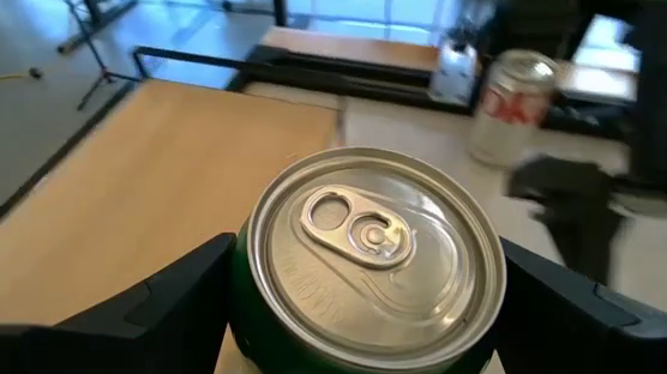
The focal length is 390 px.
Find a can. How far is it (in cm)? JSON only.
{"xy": [515, 102], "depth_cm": 39.8}
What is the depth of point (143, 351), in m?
0.063
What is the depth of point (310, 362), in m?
0.070
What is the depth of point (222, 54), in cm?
231.9
